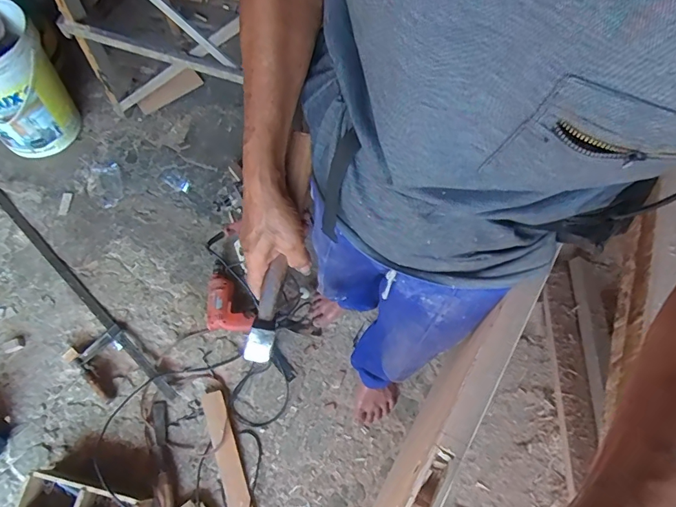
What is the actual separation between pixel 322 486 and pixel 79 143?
1354 millimetres

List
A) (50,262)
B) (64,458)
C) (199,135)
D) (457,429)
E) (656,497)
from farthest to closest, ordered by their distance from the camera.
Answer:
(199,135) > (50,262) > (64,458) > (457,429) > (656,497)

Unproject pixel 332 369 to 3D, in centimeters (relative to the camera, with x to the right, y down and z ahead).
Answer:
(-2.0, 33.1, 123.3)

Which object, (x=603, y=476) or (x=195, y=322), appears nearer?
(x=603, y=476)

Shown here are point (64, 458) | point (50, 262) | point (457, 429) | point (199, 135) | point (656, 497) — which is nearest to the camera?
point (656, 497)

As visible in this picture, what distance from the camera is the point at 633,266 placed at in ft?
2.30

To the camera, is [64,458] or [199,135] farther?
[199,135]

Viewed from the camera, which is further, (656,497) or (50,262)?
(50,262)

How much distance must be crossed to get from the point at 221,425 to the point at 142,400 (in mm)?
235

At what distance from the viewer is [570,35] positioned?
22.0cm

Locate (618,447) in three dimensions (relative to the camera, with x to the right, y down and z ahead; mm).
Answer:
(177, 124, 282)

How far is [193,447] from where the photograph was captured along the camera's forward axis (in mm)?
1121

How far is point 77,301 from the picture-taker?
126.3cm

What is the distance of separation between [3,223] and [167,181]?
0.52 m

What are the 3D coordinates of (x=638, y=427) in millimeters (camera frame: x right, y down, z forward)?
(189, 111, 284)

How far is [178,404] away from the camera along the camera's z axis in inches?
45.85

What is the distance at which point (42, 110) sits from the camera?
134.1 centimetres

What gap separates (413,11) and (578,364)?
1.03 metres

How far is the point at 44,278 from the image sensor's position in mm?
1300

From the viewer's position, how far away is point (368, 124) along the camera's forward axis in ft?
1.22

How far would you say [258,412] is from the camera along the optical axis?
1.17 metres

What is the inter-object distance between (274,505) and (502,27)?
1154 millimetres

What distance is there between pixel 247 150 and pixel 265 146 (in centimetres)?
1.8
